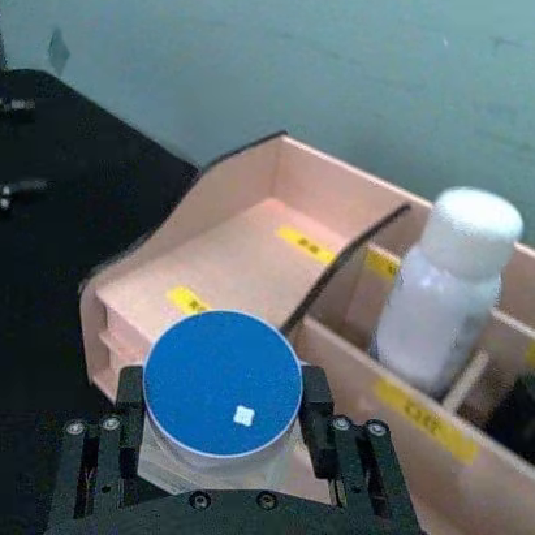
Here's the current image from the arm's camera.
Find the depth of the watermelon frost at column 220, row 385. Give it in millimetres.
That's 148 millimetres.
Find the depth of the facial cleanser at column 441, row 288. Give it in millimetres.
That's 224 millimetres.
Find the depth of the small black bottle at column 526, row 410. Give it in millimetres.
That's 227 millimetres.
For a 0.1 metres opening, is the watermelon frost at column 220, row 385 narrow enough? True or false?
True.
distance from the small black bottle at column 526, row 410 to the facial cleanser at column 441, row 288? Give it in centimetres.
approx 6.8 centimetres
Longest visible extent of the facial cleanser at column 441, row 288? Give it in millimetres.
close to 99 millimetres
